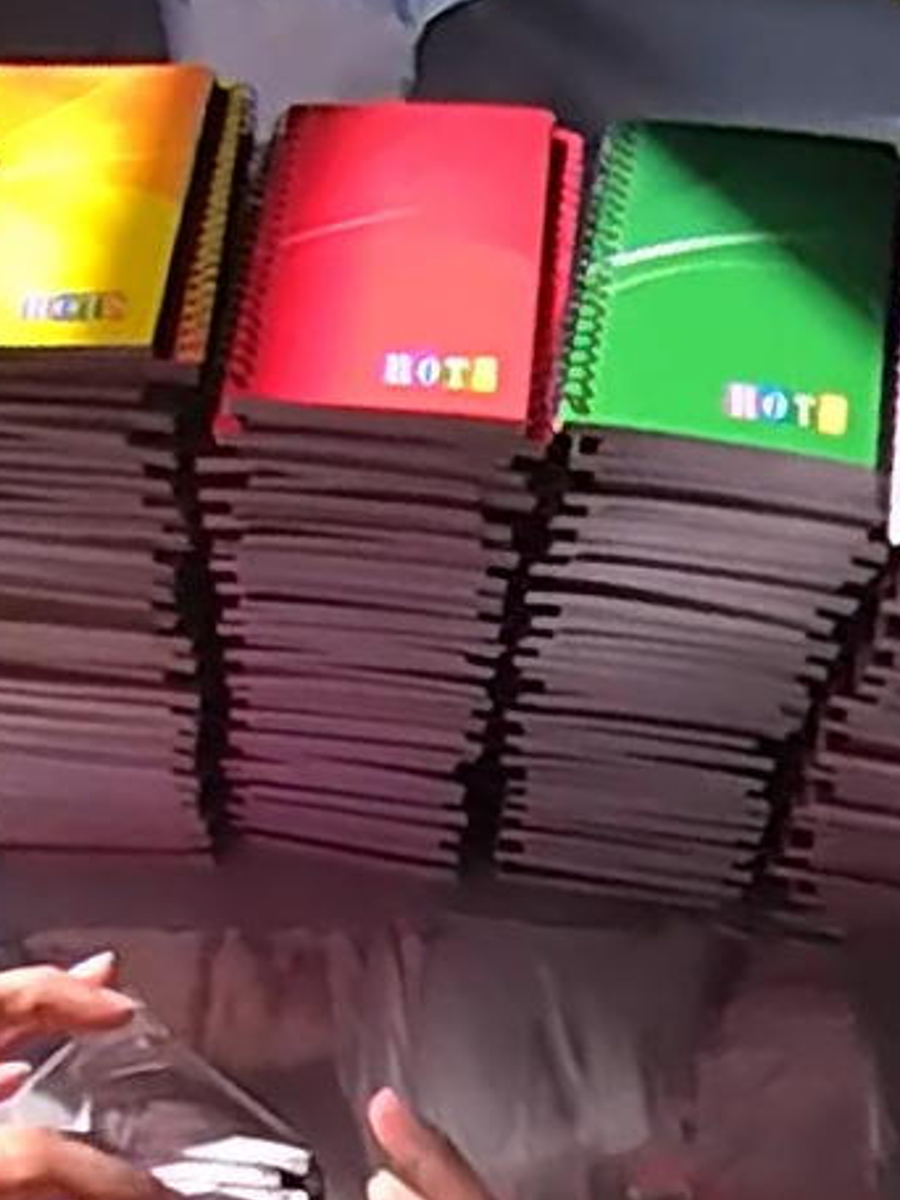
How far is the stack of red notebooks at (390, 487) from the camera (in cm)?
60.4
